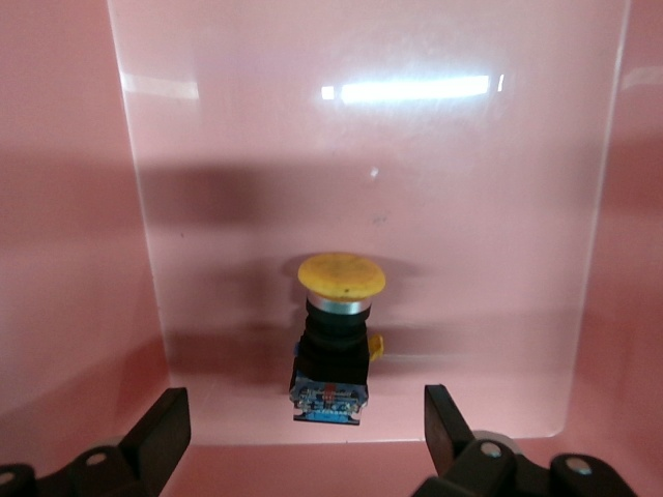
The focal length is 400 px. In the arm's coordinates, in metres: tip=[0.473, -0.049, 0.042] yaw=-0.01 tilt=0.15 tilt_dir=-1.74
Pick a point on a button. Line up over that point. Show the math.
Button: pixel (337, 335)
Spot straight below the gripper: (310, 367)
Gap right in the picture ≈ 0.012 m
Gap up in the picture ≈ 0.014 m
Picture right, in the arm's axes = (cos(yaw), sin(yaw)) = (cos(-0.01), sin(-0.01)) = (1.000, -0.010)
Picture up, in the arm's axes = (-sin(yaw), cos(yaw)) = (0.010, 1.000)
Move = gap right * picture right + gap up * picture up = 0.012 * (1.000, -0.010) + 0.014 * (0.010, 1.000) = (0.012, 0.014) m
New position = tip + move = (0.473, -0.049) + (0.012, 0.014) = (0.485, -0.035) m
Length of the move = sqrt(0.012^2 + 0.014^2) = 0.018 m
Lined up already (within 0.02 m)? 0.018 < 0.02, so yes
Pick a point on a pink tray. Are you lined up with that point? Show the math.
Pink tray: pixel (84, 260)
Spot straight below the gripper: (310, 367)
Gap right in the picture ≈ -0.088 m
Gap up in the picture ≈ 0.056 m
Picture right, in the arm's axes = (cos(yaw), sin(yaw)) = (cos(-0.01), sin(-0.01)) = (1.000, -0.010)
Picture up, in the arm's axes = (-sin(yaw), cos(yaw)) = (0.010, 1.000)
Move = gap right * picture right + gap up * picture up = -0.088 * (1.000, -0.010) + 0.056 * (0.010, 1.000) = (-0.087, 0.057) m
New position = tip + move = (0.473, -0.049) + (-0.087, 0.057) = (0.386, 0.008) m
Length of the move = sqrt((-0.087)^2 + 0.057^2) = 0.104 m
Lined up (within 0.02 m)? 0.104 >= 0.02, so no
